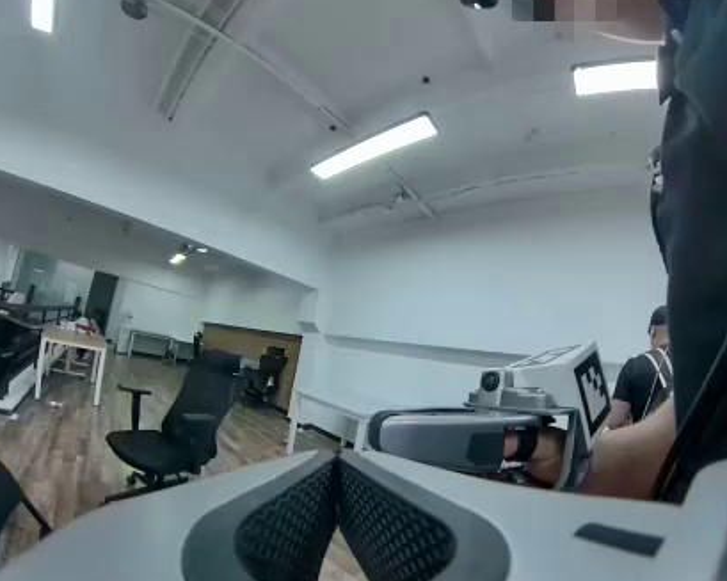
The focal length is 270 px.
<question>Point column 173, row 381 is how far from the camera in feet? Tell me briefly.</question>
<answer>Maybe 14.1 feet.</answer>
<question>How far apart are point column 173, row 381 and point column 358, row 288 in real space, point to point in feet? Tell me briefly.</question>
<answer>Roughly 13.5 feet in a straight line.</answer>
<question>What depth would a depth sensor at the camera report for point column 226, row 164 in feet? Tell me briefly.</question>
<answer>9.6 feet or so.</answer>
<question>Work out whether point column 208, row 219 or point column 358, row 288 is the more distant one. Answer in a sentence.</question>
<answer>It would be point column 358, row 288.</answer>
